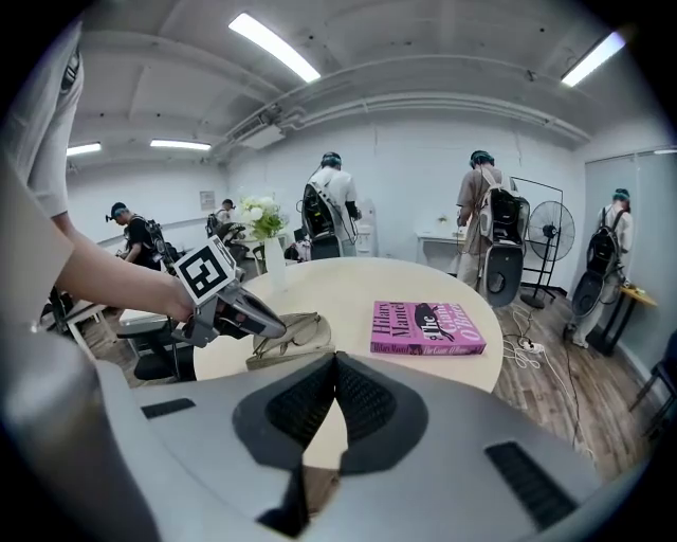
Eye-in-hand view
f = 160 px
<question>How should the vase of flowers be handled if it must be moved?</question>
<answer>Gently, keeping it upright</answer>
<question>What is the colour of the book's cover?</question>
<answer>Pink</answer>
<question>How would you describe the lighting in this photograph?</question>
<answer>The room is brightly lit by fluorescent-style ceiling lights, while the corners of the image are dark.</answer>
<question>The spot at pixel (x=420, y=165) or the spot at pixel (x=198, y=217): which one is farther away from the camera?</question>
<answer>spot at pixel (x=198, y=217)</answer>
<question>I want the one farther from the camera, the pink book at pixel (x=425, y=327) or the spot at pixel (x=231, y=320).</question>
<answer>pink book at pixel (x=425, y=327)</answer>
